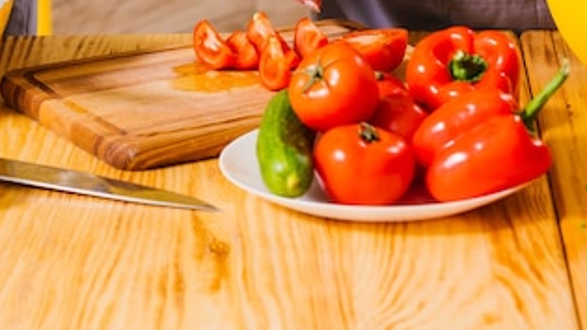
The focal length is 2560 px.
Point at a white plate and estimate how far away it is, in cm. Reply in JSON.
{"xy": [330, 209], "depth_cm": 185.9}
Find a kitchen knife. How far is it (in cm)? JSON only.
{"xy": [47, 179], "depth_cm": 194.2}
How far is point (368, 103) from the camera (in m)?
1.916
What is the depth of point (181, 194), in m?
1.933
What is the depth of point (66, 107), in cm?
207.3
